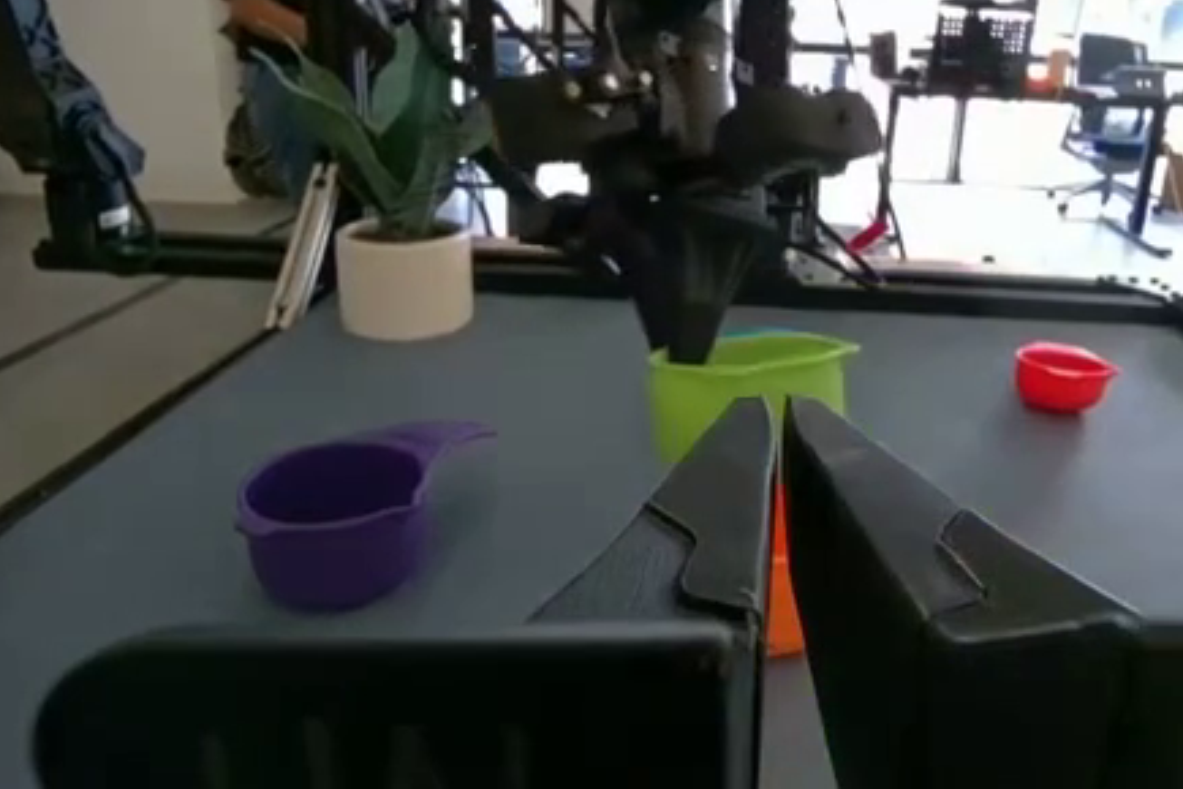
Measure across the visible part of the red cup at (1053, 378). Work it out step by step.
Actual span ≈ 5.8 cm
Endpoints: (1018, 378), (1113, 378)
Span in the image = 1113 − 1018 = 95 px
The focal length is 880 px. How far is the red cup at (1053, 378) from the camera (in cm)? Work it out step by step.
Distance = focal length × actual span / span in the image = 880 × 5.8 / 95 = 53.7 cm
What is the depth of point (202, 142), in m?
4.00
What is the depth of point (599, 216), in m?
0.39
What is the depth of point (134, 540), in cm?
39.2
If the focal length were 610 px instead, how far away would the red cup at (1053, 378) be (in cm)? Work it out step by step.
Distance = focal length × actual span / span in the image = 610 × 5.8 / 95 = 37.2 cm
